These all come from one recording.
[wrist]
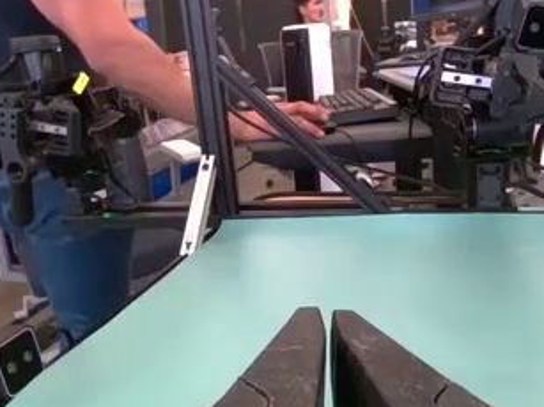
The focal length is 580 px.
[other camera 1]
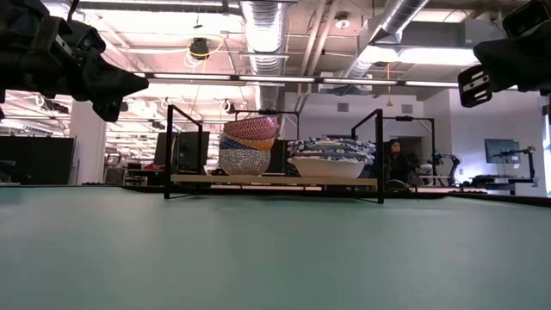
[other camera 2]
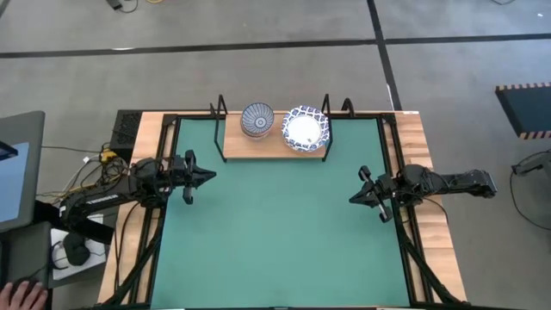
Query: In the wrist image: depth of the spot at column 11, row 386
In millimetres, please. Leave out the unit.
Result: 449
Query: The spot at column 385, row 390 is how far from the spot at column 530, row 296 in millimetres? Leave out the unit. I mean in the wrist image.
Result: 522
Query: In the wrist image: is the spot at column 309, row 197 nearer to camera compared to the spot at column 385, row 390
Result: no
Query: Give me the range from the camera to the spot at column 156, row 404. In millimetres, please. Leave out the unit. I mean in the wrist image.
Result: 422
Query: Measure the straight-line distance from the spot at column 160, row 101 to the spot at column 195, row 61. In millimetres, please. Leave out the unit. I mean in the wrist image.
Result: 91
